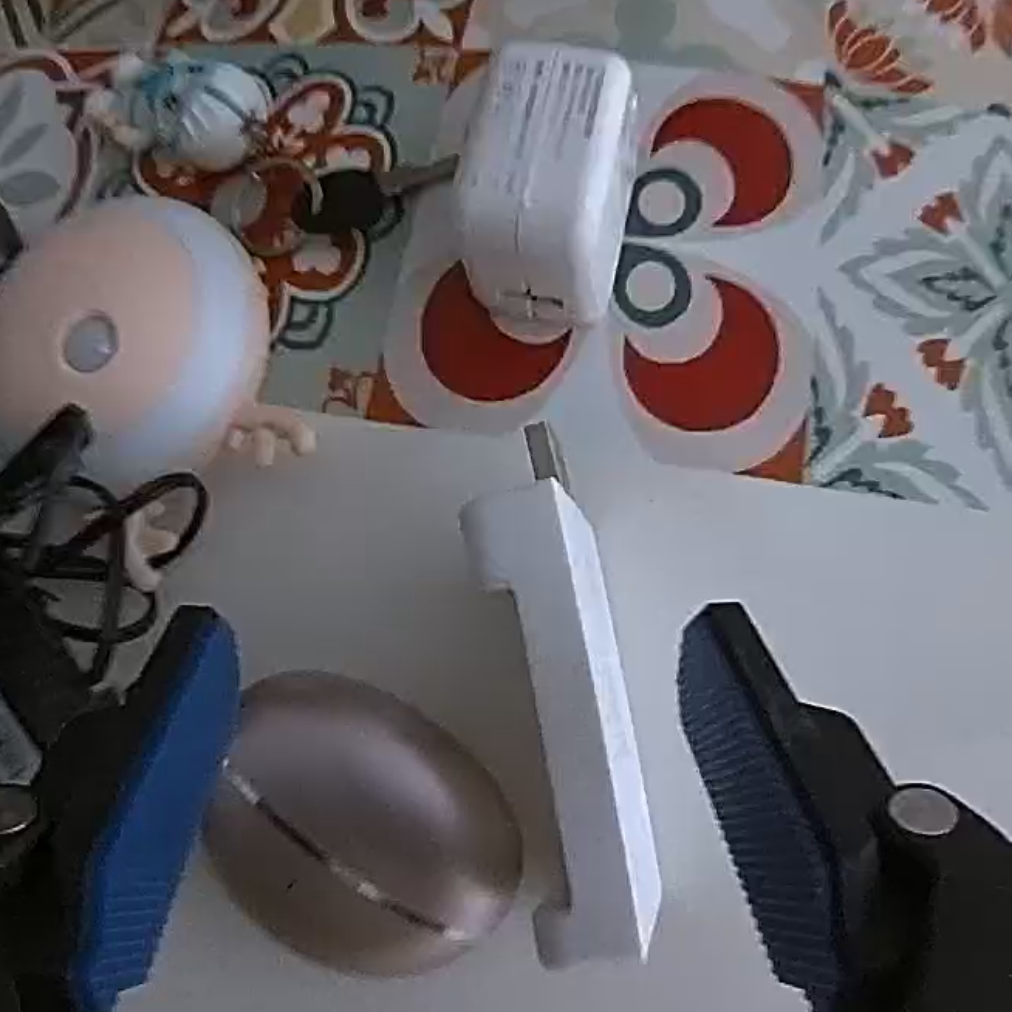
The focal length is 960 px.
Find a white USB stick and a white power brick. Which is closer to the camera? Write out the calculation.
White USB stick: at (581, 712), depth ≈ 13.2 cm
White power brick: at (542, 184), depth ≈ 16.4 cm
Compare the depths: 13.2 < 16.4
Closer to the camera: white USB stick
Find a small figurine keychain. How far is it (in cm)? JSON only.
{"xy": [194, 107], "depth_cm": 21.0}
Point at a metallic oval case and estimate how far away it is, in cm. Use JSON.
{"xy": [364, 844], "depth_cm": 14.7}
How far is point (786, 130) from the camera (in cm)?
21.0
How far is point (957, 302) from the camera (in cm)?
18.9
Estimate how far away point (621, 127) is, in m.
0.170
